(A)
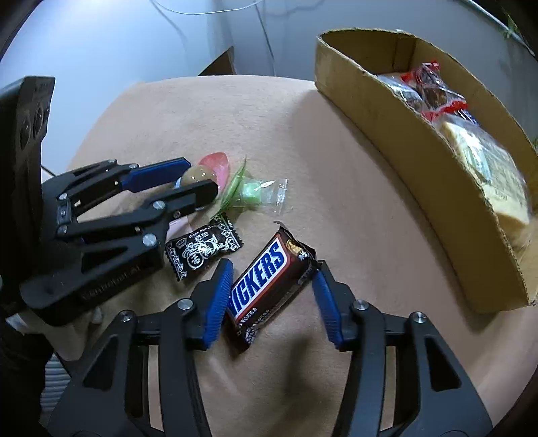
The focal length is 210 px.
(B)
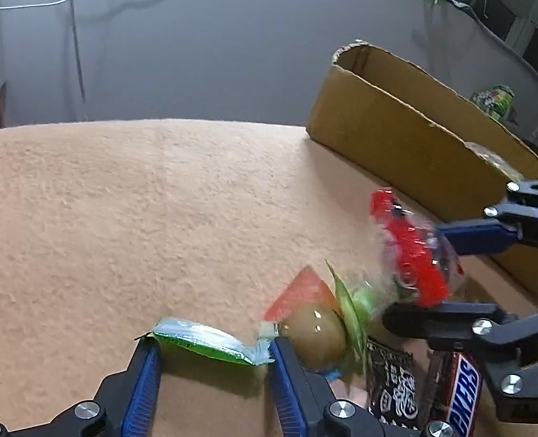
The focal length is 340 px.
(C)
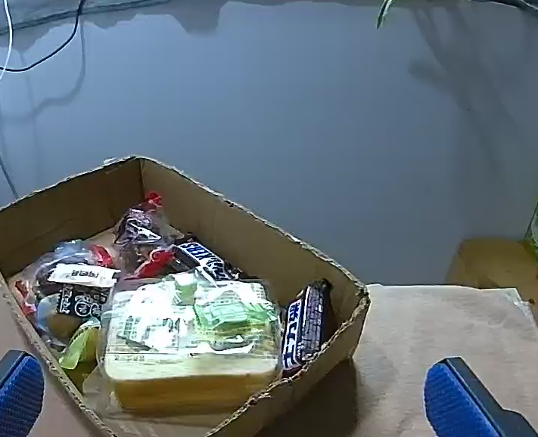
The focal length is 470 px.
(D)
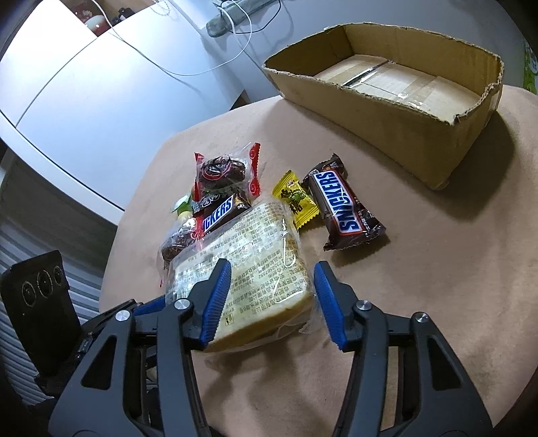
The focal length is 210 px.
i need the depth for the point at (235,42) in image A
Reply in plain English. It's roughly 0.502 metres from the lens.
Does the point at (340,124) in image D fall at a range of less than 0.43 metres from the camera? yes
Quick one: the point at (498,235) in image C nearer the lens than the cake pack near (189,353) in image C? no
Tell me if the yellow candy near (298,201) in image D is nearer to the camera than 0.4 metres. yes
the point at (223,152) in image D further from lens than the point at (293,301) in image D yes
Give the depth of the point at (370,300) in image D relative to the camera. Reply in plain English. Roughly 0.109 metres from the viewpoint.
